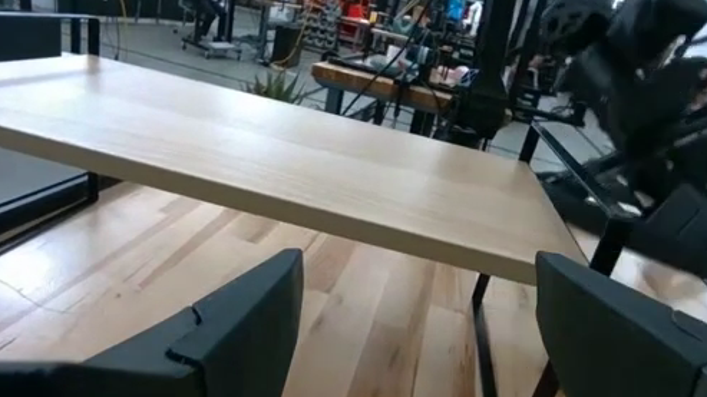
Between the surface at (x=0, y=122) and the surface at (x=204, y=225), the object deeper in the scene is the surface at (x=204, y=225).
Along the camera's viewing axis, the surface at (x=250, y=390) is 77 mm out.
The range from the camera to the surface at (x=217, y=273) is 420 mm.
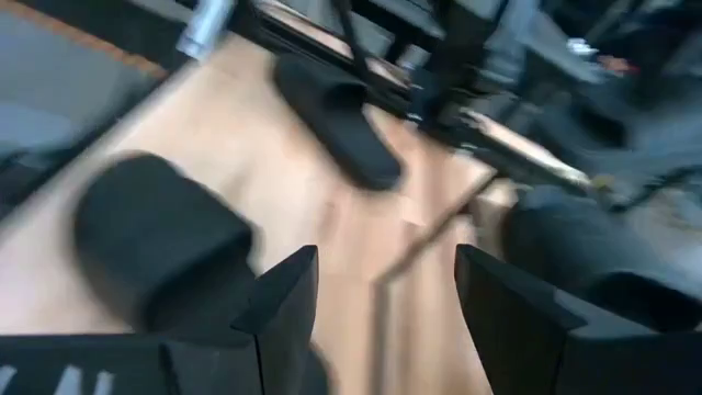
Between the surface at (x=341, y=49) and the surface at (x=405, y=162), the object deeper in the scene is the surface at (x=341, y=49).
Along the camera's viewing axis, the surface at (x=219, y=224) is 250 mm out.
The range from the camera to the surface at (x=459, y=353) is 351 mm.
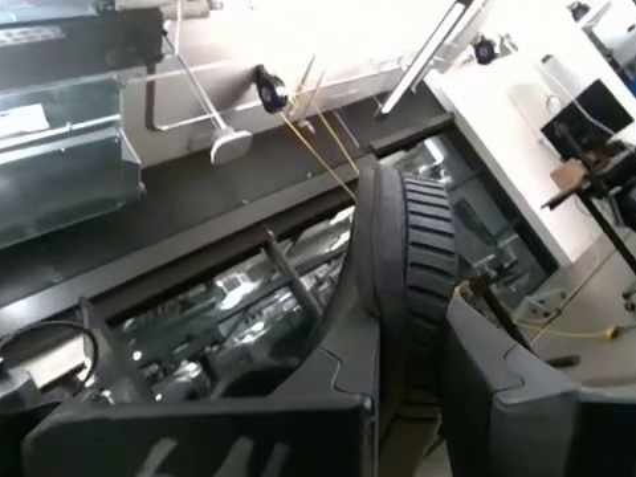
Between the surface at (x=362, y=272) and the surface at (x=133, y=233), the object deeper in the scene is the surface at (x=133, y=233).
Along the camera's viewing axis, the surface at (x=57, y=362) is 3029 mm out.
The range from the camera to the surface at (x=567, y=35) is 4594 mm.
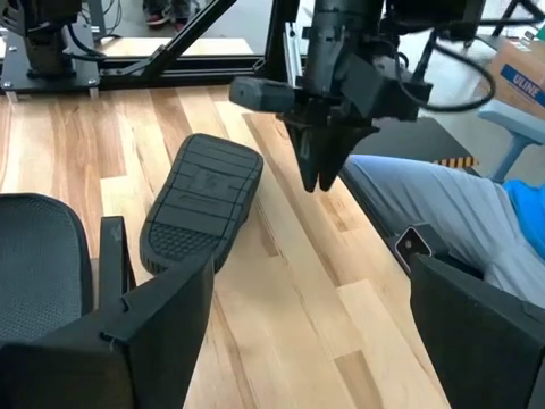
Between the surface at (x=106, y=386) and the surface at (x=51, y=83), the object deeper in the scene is the surface at (x=51, y=83).
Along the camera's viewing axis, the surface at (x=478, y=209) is 656 mm out.
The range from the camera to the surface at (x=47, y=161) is 471 mm.
